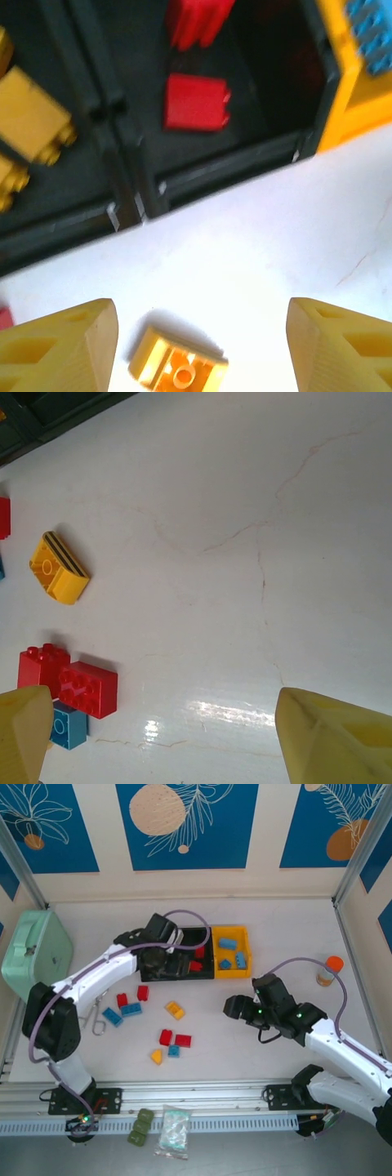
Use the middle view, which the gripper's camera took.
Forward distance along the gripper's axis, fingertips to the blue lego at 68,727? About 114 mm.
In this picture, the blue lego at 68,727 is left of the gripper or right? Left.
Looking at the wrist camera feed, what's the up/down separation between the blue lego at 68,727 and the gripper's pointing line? Down by 148 mm.
